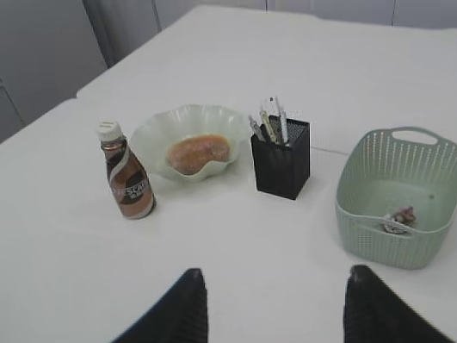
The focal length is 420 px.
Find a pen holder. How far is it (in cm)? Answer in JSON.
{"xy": [281, 165], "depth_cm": 66.4}
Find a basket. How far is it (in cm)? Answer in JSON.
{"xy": [391, 174], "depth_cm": 70.8}
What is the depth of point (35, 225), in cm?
70.6
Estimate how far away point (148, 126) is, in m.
0.819
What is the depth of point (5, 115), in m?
1.442
